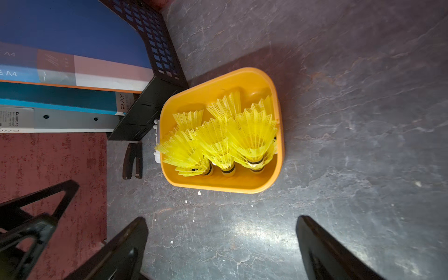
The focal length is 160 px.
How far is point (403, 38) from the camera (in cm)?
18.1
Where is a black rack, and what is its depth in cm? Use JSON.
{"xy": [168, 83], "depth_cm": 33.5}
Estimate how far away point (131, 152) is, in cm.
46.9
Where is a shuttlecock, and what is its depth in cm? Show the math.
Pixel: (212, 137)
Edge pixels: (209, 121), (220, 168)
Span in the image = √((220 - 209)² + (168 - 121)²) = 48 px
Real span ≈ 7.6 cm
Distance from the camera = focal length × real span / span in the image = 160 × 7.6 / 48 = 25.3 cm
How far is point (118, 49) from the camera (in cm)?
32.1
